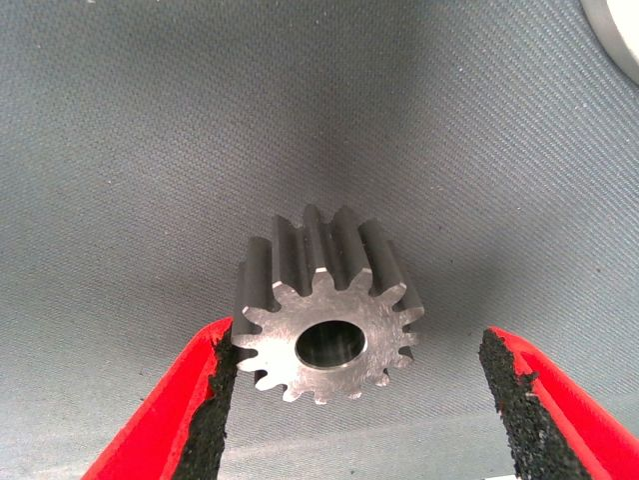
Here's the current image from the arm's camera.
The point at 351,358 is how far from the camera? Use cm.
8.4 cm

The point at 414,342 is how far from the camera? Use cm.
8.3 cm

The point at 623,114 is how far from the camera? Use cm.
8.7 cm

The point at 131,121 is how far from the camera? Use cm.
7.6 cm

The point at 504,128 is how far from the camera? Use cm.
8.6 cm

